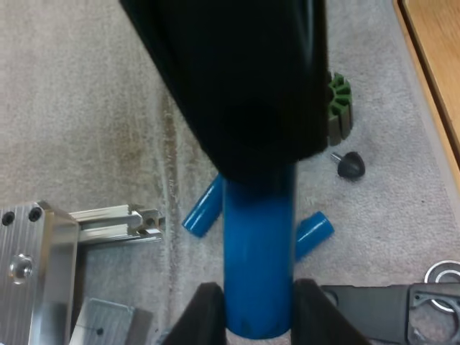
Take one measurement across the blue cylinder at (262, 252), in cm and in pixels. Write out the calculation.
Actual size ~ 1.4 cm
Edges: (224, 252), (293, 252)
Apparent size = 293 - 224 = 69 px
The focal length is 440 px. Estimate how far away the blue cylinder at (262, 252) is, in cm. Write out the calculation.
Depth = focal length * actual size / apparent size = 440 * 1.4 / 69 = 8.9 cm
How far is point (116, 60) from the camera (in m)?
0.419
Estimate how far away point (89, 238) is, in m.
0.328
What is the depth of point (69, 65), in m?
0.433
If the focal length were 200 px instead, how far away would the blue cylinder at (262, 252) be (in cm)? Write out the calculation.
Depth = focal length * actual size / apparent size = 200 * 1.4 / 69 = 4.1 cm
